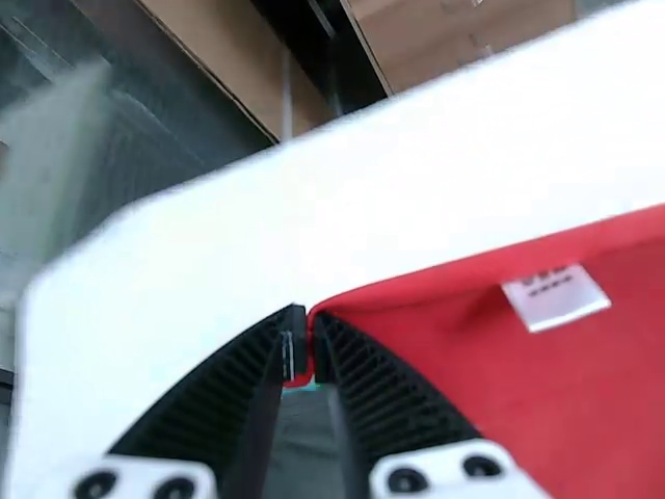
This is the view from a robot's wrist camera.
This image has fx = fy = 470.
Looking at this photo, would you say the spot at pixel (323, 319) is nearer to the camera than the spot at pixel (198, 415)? nope
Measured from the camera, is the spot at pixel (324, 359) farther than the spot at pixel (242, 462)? yep
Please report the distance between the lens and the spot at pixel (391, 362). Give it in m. 0.103 m
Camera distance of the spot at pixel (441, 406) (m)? 0.089 m
